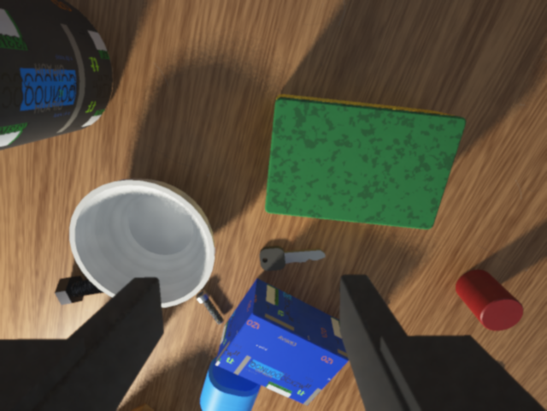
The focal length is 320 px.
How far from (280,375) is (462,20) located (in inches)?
9.59

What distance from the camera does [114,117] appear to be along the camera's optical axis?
197mm

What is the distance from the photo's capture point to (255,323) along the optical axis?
20.4 cm

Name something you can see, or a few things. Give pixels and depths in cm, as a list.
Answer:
- box (282, 343): 21.0 cm
- cylinder (489, 300): 20.3 cm
- bolt (209, 306): 24.0 cm
- key (285, 257): 22.7 cm
- sponge (360, 161): 16.4 cm
- plug (227, 390): 23.4 cm

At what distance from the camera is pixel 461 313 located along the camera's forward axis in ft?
0.805

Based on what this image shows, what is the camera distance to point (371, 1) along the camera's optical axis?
17.1 centimetres

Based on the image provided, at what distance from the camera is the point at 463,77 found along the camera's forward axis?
0.184 m

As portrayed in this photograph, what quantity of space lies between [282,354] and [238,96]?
16.8 cm

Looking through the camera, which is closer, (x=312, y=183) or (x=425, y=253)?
(x=312, y=183)

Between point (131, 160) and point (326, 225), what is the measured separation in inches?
5.39

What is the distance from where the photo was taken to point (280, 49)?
180mm

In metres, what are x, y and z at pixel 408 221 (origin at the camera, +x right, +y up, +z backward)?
(0.074, -0.009, -0.176)

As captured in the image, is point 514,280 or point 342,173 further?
point 514,280

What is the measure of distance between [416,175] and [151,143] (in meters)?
0.158

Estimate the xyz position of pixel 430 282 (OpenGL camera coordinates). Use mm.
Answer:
(116, -57, -235)

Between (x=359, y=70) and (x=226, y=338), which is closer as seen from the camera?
(x=359, y=70)

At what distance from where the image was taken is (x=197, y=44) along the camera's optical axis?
181 millimetres

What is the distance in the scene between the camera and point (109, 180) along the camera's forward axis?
212 millimetres
